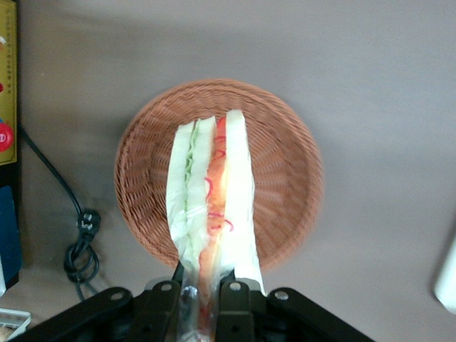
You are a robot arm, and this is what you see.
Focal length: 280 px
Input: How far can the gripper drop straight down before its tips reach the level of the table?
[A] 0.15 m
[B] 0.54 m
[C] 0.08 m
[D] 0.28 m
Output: [D]
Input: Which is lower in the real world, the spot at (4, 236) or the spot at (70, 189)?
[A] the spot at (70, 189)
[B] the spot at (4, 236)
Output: [A]
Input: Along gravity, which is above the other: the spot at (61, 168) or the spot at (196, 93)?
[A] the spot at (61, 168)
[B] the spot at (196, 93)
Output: [B]
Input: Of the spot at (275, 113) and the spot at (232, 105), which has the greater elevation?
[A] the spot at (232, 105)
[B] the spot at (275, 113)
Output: [B]
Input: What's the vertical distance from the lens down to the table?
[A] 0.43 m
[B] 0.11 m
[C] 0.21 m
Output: [A]
